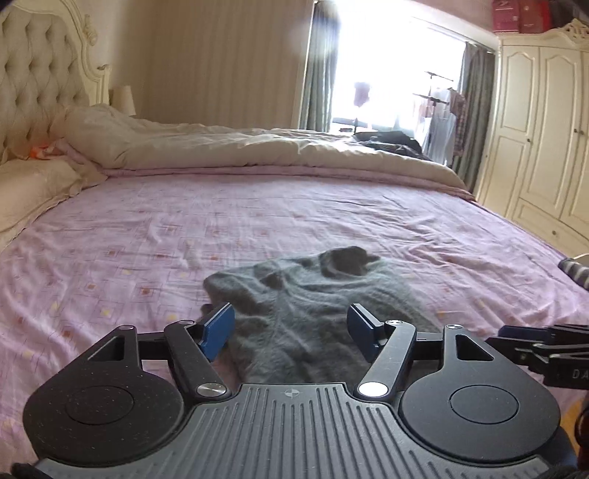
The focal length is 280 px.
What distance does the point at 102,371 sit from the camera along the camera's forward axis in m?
0.058

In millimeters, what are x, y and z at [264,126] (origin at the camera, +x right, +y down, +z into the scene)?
(-226, -990, 2125)

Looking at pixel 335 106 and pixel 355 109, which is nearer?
pixel 355 109

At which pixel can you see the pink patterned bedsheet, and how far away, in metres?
(147, 236), 0.381 metres

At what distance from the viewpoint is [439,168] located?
100.3 centimetres

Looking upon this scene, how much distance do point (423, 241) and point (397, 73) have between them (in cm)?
259.4

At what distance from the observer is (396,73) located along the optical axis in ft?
7.283

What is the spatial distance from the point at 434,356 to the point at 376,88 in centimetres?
281.1

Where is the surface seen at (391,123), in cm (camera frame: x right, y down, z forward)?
(104.4, -127.0, 250.9)

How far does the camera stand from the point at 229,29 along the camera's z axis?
69.23 inches

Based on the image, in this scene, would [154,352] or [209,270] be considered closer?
[154,352]

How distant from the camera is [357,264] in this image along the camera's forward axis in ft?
1.127

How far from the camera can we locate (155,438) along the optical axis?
0.041m

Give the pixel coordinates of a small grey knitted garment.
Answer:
(313, 295)

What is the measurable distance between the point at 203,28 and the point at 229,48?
36.0 cm

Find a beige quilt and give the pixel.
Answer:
[258,147]

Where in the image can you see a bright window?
(390, 77)

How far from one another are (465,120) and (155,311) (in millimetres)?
2993

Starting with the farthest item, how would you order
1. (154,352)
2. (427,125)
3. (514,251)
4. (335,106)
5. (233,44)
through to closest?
(335,106) → (427,125) → (233,44) → (514,251) → (154,352)

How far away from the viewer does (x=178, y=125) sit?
45.75 inches

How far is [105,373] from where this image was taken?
58mm
